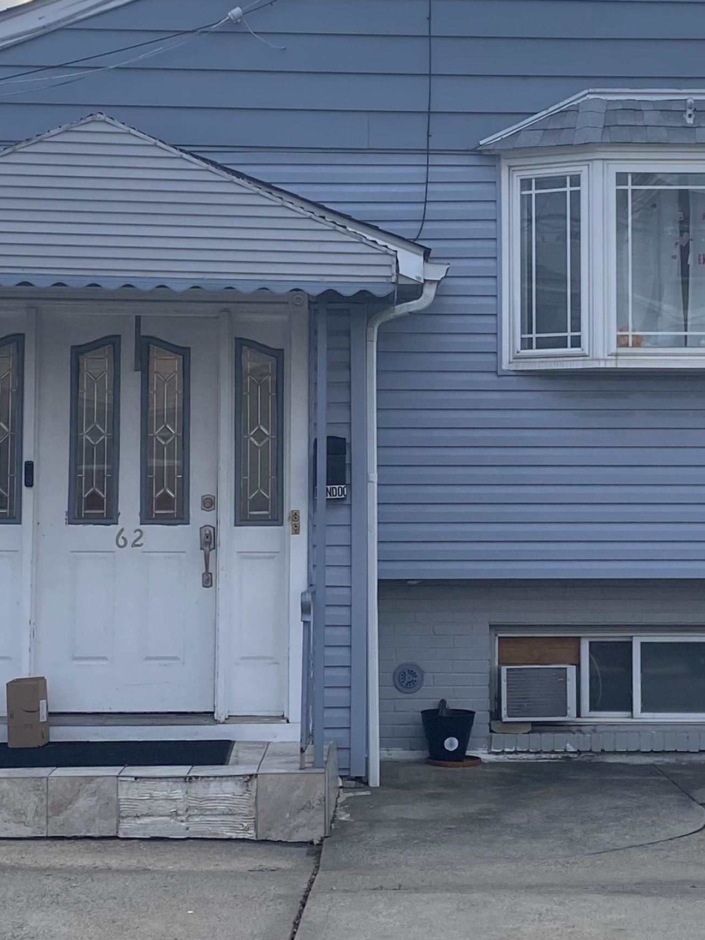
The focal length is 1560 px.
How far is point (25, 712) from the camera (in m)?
7.625
